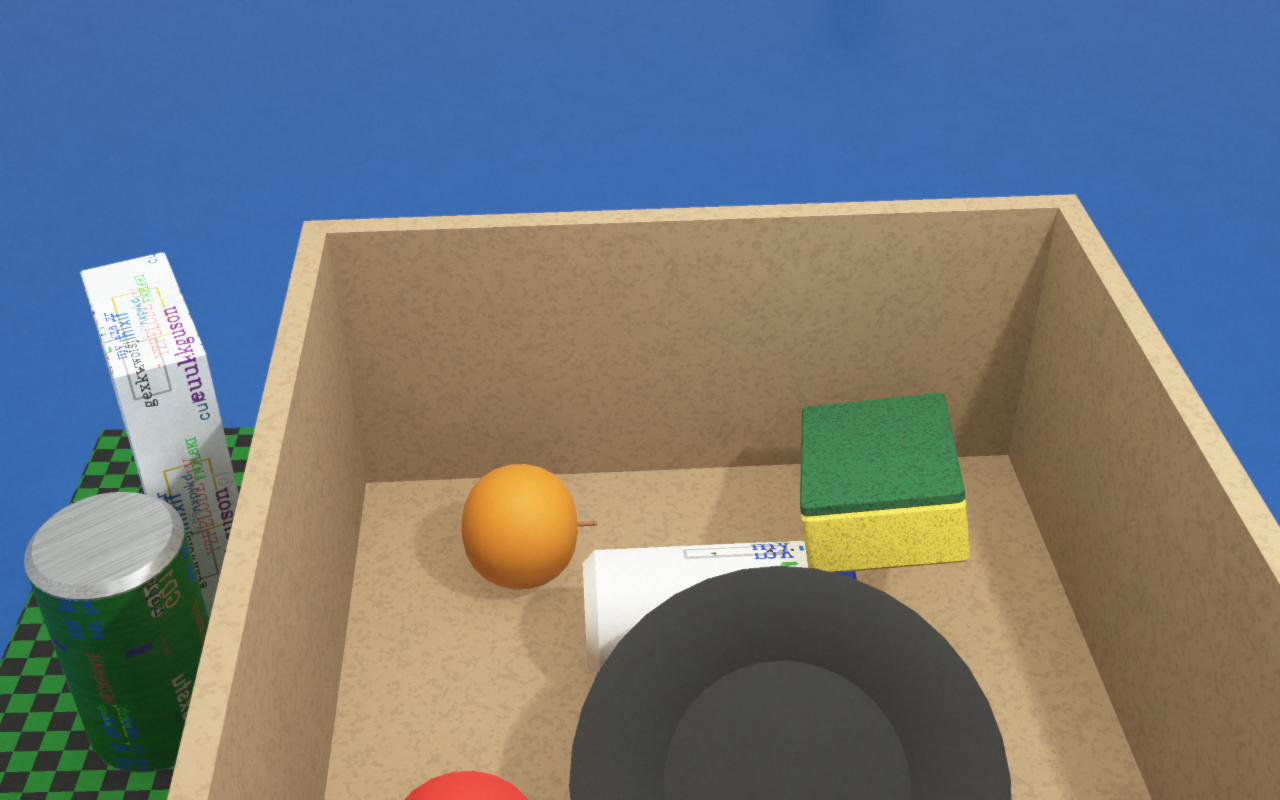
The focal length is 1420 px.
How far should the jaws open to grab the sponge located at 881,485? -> Best guess: 7.4 centimeters.
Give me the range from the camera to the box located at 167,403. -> About 61.6 centimeters from the camera.
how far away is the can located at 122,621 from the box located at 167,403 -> Just about 9.5 centimeters.
